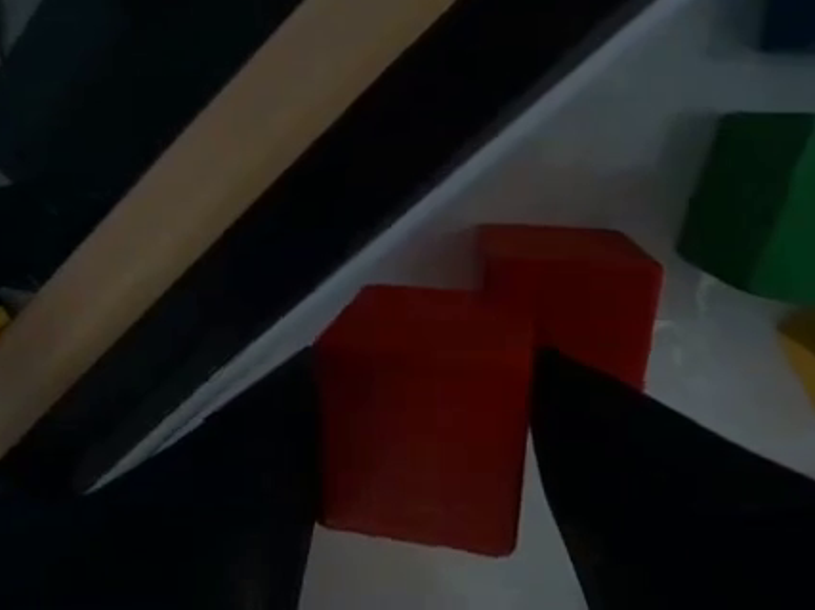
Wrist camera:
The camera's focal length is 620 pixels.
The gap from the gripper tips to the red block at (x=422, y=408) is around 2.1 cm.
